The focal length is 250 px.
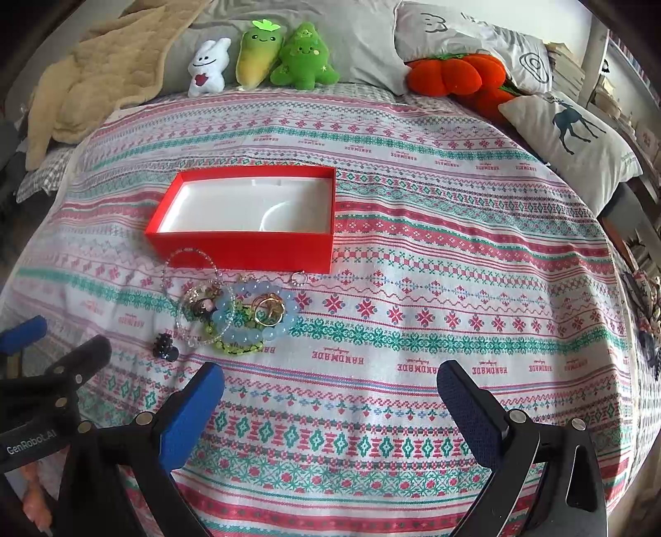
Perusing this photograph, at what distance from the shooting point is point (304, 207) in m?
0.23

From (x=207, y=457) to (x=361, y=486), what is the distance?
0.12m

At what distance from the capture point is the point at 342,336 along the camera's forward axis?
0.21 metres

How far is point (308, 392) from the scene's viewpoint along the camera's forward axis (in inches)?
7.24

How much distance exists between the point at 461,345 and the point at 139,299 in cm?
32.3

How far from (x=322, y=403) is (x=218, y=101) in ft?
1.80

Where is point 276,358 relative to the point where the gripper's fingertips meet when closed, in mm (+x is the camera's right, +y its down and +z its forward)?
(-45, 18, 66)

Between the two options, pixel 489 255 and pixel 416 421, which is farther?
pixel 489 255

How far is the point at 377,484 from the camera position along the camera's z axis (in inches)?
5.72

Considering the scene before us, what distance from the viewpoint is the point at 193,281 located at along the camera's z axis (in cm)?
22.7

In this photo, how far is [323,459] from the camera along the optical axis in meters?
0.15

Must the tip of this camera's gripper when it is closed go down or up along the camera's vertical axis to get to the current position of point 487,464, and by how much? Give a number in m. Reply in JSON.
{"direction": "down", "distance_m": 0.020}

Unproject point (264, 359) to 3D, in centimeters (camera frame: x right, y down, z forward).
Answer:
(-5.4, 5.5, 19.5)

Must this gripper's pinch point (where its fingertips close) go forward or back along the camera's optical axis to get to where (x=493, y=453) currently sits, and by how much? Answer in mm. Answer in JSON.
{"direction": "back", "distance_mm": 74}

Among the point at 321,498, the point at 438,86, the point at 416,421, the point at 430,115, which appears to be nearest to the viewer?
the point at 321,498

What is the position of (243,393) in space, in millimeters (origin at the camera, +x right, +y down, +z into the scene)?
(-68, 80, 179)

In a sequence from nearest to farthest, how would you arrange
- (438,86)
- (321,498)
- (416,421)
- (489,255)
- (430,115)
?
(321,498)
(416,421)
(489,255)
(430,115)
(438,86)

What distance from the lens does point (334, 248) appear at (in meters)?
0.26

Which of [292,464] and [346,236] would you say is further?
[346,236]

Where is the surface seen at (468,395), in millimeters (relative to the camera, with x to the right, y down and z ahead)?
(49, 38, 76)

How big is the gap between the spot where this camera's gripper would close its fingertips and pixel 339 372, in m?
0.07

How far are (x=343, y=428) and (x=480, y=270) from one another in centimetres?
22.0

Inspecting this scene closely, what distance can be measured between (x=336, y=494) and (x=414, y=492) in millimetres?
61

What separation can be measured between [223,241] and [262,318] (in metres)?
0.07

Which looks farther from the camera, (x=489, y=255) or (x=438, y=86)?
(x=438, y=86)

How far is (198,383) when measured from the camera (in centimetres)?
8.5

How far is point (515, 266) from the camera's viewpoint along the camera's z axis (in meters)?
0.26
